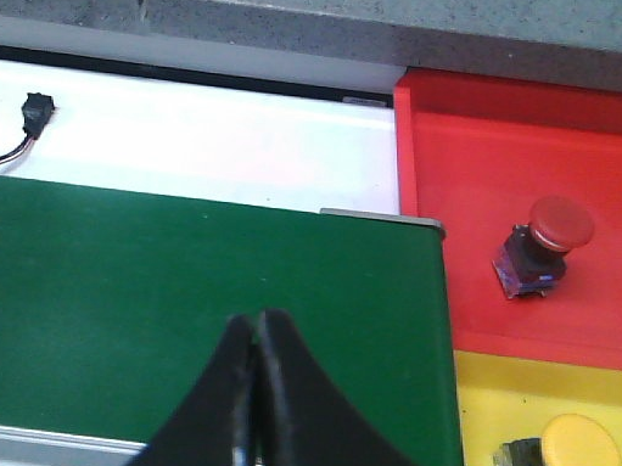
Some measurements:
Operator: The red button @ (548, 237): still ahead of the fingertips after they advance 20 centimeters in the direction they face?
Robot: yes
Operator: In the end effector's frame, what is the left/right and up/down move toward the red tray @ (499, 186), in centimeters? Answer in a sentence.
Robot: The in-plane displacement from the gripper axis to the red tray @ (499, 186) amounts to 19.4 centimeters to the right and 9.2 centimeters down.
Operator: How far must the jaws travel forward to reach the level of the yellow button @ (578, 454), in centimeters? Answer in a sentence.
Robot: The remaining forward travel before the fingers are even with the yellow button @ (578, 454) is 12.9 centimeters.
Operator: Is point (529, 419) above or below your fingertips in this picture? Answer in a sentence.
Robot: In the picture, point (529, 419) is below the fingertips.
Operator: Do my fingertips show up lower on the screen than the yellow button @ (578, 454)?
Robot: No.
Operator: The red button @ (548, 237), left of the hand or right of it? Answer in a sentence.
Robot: From the hand's current position, the red button @ (548, 237) is to the right.
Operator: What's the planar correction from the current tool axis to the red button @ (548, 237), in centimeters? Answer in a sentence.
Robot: The sideways and vertical offset from the gripper's axis to the red button @ (548, 237) is 17.6 centimeters to the right and 8.2 centimeters down.
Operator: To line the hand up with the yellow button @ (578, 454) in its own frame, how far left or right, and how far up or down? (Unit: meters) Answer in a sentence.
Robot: To center the yellow button @ (578, 454) on the tool axis, the gripper moves 0.152 meters to the right and 0.145 meters down.
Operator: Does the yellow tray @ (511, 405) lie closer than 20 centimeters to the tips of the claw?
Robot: no
